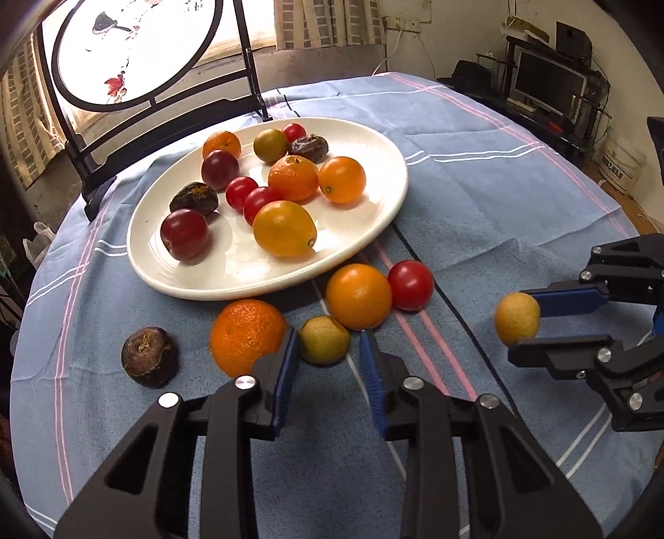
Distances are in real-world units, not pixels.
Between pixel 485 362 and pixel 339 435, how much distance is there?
0.296 feet

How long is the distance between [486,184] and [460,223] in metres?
0.089

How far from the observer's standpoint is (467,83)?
0.811 m

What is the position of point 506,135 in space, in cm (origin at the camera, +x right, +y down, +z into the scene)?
(28.6, -22.0, 29.0)

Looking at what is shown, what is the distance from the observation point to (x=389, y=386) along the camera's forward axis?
2.99 inches

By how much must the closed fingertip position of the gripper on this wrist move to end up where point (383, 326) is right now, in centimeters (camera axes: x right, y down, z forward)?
(3.2, -0.4, 1.3)

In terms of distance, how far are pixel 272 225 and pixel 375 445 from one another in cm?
13.3

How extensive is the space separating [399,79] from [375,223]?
2.066 feet

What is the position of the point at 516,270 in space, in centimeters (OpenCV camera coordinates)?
(13.8, -0.1, 15.1)

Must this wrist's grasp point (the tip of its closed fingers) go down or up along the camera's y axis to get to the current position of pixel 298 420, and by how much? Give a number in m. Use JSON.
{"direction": "down", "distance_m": 0.040}

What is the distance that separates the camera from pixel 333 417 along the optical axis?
0.113 metres

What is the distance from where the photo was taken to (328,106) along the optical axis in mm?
393

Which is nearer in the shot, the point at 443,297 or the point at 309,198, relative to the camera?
the point at 443,297

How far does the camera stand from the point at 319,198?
8.18 inches

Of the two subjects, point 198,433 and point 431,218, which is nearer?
point 198,433

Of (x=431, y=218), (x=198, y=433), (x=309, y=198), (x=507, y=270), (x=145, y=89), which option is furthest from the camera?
(x=145, y=89)

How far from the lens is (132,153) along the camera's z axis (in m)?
0.305

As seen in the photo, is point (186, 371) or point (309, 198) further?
point (309, 198)

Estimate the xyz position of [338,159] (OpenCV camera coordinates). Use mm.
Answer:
(8, -86, 180)

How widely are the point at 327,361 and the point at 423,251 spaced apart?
10.3 cm

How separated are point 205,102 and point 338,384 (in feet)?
3.744

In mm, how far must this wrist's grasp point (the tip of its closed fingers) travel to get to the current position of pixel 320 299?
32

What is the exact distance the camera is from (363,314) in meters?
0.125

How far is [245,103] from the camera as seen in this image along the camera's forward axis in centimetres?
34.4

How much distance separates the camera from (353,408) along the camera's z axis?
115mm

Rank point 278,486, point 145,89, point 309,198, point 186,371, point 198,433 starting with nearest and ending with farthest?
point 198,433 → point 278,486 → point 186,371 → point 309,198 → point 145,89

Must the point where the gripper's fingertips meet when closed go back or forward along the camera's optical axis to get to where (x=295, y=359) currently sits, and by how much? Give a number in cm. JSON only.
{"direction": "back", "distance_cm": 2.6}
